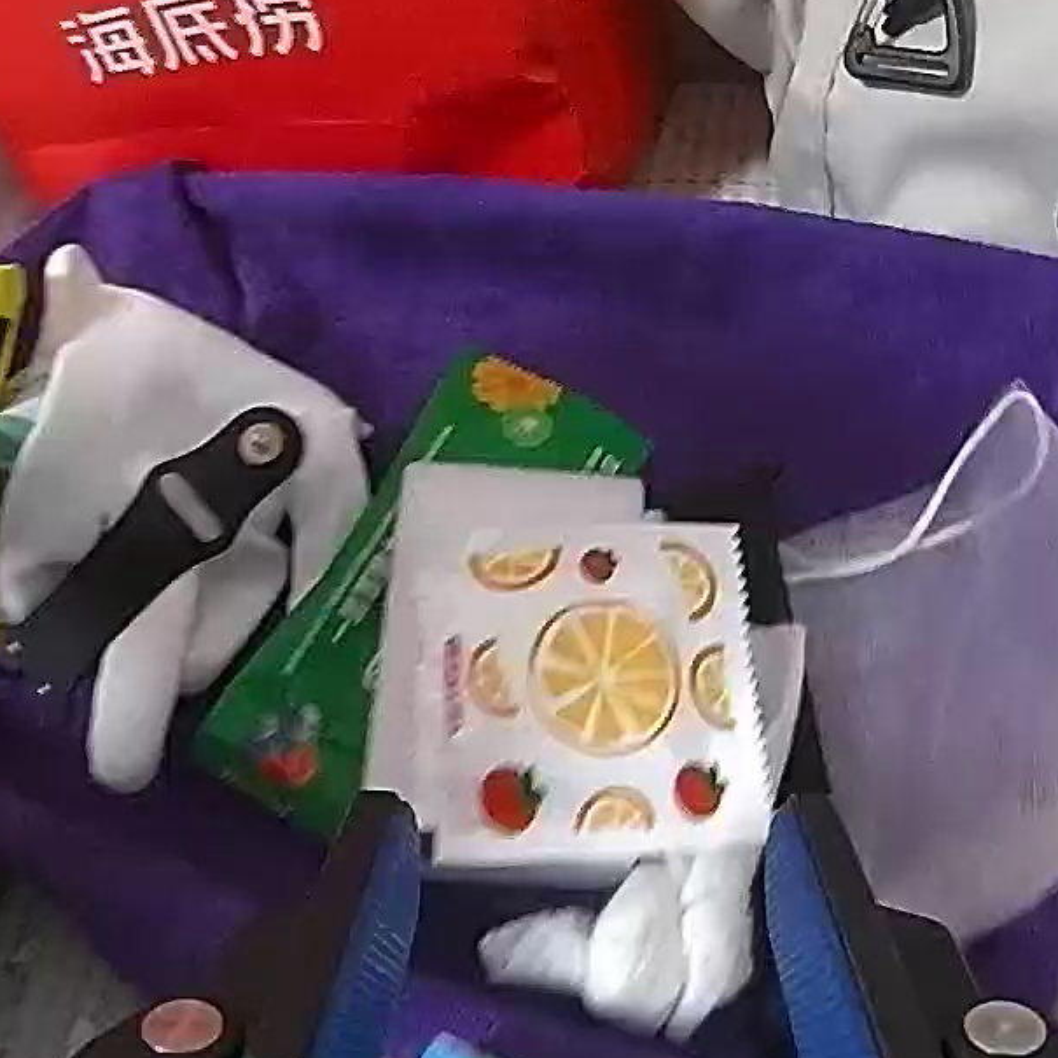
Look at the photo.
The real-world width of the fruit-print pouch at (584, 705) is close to 62 millimetres.
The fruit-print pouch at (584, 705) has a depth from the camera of 191 millimetres.
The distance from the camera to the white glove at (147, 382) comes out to 247 millimetres.
